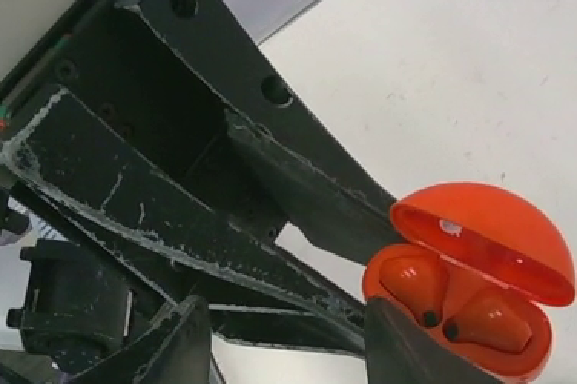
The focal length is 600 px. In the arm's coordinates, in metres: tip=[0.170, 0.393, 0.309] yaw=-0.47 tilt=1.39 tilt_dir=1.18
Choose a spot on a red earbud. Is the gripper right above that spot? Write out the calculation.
Red earbud: at (416, 280)
Going straight down, the gripper lands at: (301, 319)
Gap right in the picture ≈ 0.030 m
Gap up in the picture ≈ 0.006 m
Picture right, in the arm's axes = (cos(yaw), sin(yaw)) = (cos(-0.47), sin(-0.47)) = (0.892, -0.453)
Picture up, in the arm's axes = (-sin(yaw), cos(yaw)) = (0.453, 0.892)
Move = gap right × picture right + gap up × picture up = 0.030 × (0.892, -0.453) + 0.006 × (0.453, 0.892) = (0.029, -0.008) m
Target = tip + move = (0.170, 0.393) + (0.029, -0.008) = (0.199, 0.385) m
Distance to move = √(0.029² + (-0.008)²) = 0.030 m
Lined up (within 0.02 m)? 0.030 ≥ 0.02, so no
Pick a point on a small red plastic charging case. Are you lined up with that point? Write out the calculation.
Small red plastic charging case: at (487, 234)
Going straight down, the gripper lands at: (301, 319)
Gap right in the picture ≈ 0.050 m
Gap up in the picture ≈ 0.011 m
Picture right, in the arm's axes = (cos(yaw), sin(yaw)) = (cos(-0.47), sin(-0.47)) = (0.892, -0.453)
Picture up, in the arm's axes = (-sin(yaw), cos(yaw)) = (0.453, 0.892)
Move = gap right × picture right + gap up × picture up = 0.050 × (0.892, -0.453) + 0.011 × (0.453, 0.892) = (0.050, -0.013) m
Target = tip + move = (0.170, 0.393) + (0.050, -0.013) = (0.220, 0.380) m
Distance to move = √(0.050² + (-0.013)²) = 0.052 m
Lined up (within 0.02 m)? 0.052 ≥ 0.02, so no
